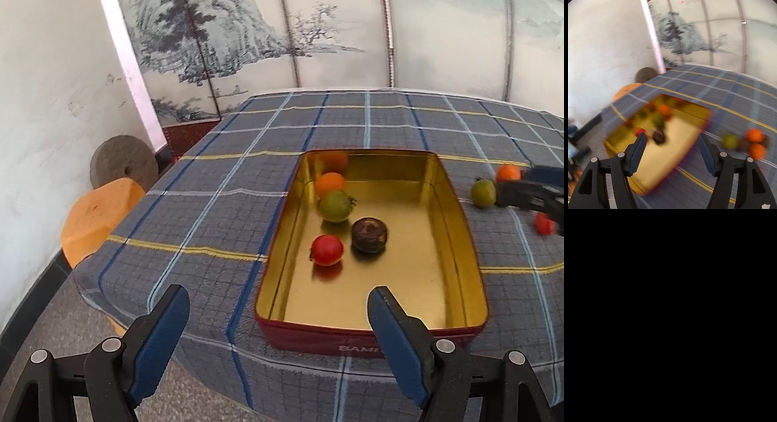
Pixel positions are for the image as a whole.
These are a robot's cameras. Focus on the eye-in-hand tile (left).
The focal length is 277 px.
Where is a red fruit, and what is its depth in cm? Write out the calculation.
Pixel: (327, 250)
Edge pixels: (310, 251), (343, 251)
Apparent span = 343 - 310 = 33 px
Actual span ≈ 3.2 cm
Distance = focal length * actual span / apparent span = 277 * 3.2 / 33 = 26.9 cm
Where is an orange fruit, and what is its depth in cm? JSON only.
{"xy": [330, 183], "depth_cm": 31.7}
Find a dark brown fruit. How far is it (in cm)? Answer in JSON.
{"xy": [369, 234], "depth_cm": 25.7}
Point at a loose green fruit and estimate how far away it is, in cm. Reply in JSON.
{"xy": [483, 192], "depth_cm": 26.2}
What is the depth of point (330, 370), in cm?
19.3
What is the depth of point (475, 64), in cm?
71.8
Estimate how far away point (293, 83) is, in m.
1.24
